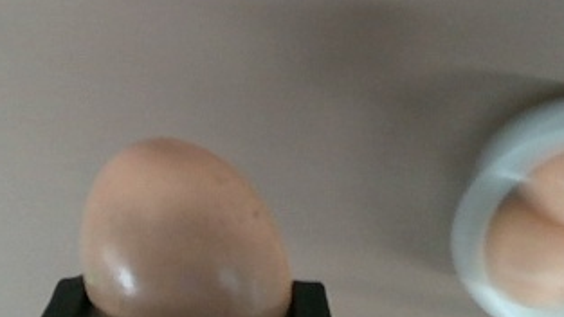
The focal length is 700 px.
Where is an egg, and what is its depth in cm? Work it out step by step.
Pixel: (184, 253)
Endpoints: (97, 307), (280, 236)
Size in the image = √((280 − 97)² + (307 − 236)²) = 196 px
Real size ≈ 4.2 cm
Distance = focal length × real size ÷ size in the image = 700 × 4.2 ÷ 196 = 15.0 cm
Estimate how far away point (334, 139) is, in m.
0.342
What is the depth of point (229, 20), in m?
0.325
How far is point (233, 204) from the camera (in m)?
0.152
